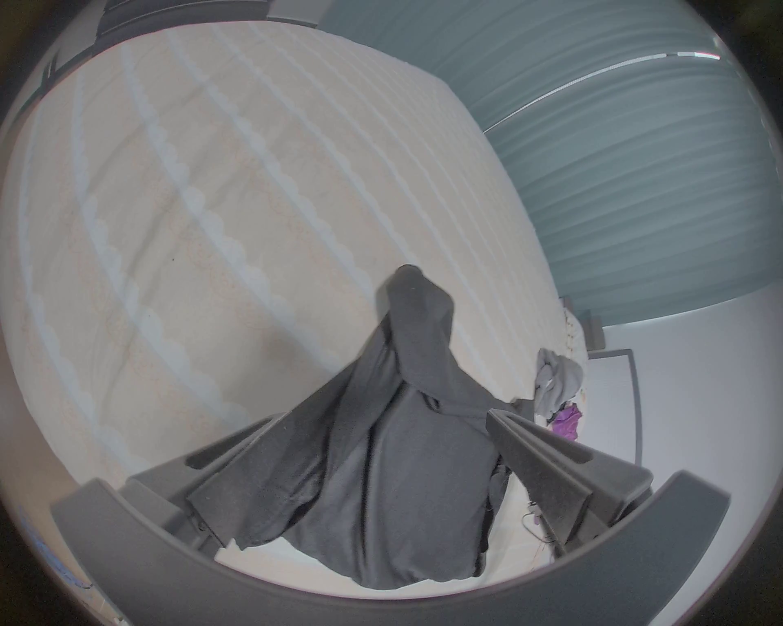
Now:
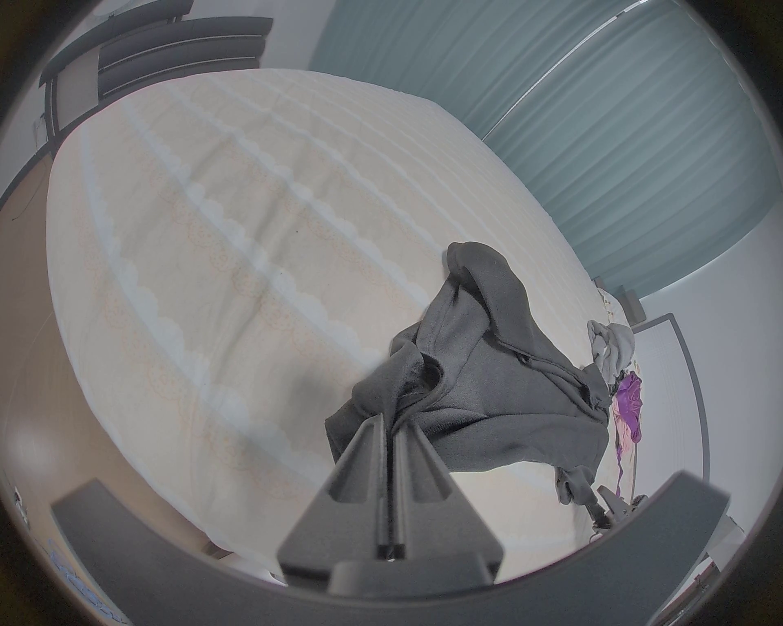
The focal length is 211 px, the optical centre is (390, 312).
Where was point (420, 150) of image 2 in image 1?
[388, 135]
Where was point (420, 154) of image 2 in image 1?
[385, 140]
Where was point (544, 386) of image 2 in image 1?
[459, 432]
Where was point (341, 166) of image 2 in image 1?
[257, 158]
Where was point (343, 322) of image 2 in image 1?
[205, 374]
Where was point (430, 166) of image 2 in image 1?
[391, 158]
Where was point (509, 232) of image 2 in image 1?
[472, 248]
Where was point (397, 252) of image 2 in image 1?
[292, 282]
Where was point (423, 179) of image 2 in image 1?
[372, 175]
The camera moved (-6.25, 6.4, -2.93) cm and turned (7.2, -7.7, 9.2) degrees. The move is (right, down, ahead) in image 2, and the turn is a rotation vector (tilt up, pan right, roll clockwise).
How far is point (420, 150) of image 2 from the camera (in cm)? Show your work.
Same point in image 1: (388, 135)
Lens distortion: too large to triangulate
Depth by eye ~ 33.4 cm
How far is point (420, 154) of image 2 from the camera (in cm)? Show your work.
Same point in image 1: (385, 140)
Lens distortion: too large to triangulate
Depth by eye ~ 32.4 cm
